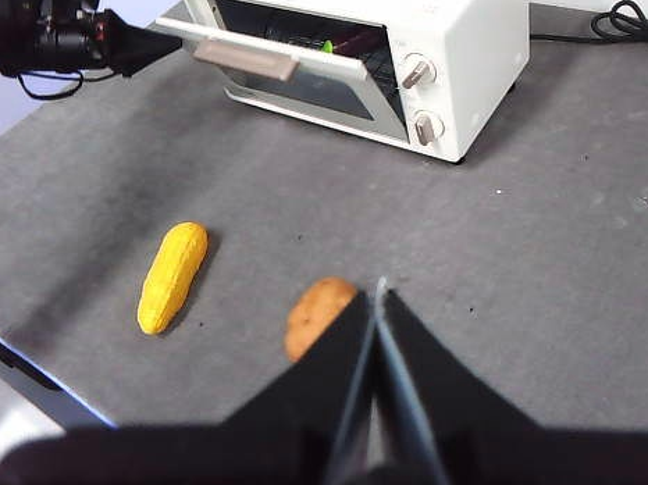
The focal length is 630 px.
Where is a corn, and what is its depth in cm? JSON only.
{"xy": [182, 248], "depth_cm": 67.9}
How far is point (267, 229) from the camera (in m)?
0.725
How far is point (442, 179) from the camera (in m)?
0.731
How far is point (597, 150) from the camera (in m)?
0.720
